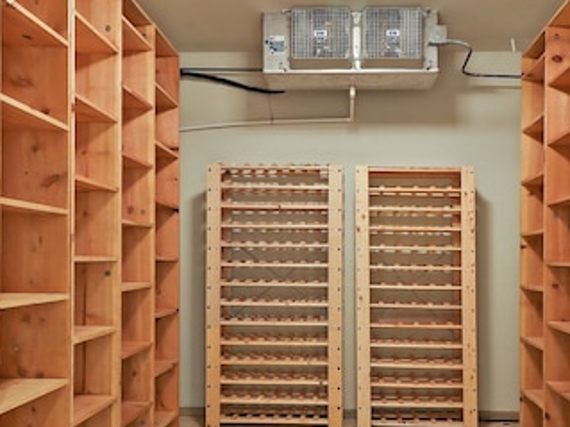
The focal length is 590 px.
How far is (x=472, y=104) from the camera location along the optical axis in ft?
14.0

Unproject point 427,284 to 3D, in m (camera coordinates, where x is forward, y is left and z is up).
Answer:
(3.94, -0.98, -0.49)

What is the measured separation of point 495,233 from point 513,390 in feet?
3.76

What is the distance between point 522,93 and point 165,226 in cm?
246

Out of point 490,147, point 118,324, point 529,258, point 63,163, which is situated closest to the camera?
point 63,163

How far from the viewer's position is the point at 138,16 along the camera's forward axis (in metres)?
3.47

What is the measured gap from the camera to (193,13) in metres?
3.91

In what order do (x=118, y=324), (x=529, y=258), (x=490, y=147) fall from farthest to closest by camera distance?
(x=490, y=147) → (x=529, y=258) → (x=118, y=324)

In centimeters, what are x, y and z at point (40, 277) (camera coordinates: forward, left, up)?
(245, 95, -26)

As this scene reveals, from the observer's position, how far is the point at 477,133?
4.25m

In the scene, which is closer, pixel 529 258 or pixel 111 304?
pixel 111 304

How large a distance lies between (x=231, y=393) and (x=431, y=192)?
198cm

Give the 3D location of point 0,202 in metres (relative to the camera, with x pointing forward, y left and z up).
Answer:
(2.04, 0.90, 0.03)

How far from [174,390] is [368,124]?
2.28m

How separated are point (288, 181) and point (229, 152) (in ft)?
1.58

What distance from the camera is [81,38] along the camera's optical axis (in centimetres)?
285

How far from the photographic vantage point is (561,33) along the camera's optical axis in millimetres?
3240

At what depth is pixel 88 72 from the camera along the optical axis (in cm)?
297

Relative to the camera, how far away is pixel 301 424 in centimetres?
392

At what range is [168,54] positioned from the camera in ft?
13.0

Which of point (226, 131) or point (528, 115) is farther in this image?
point (226, 131)

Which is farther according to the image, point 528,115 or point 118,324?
point 528,115

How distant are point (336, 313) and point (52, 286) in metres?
1.99
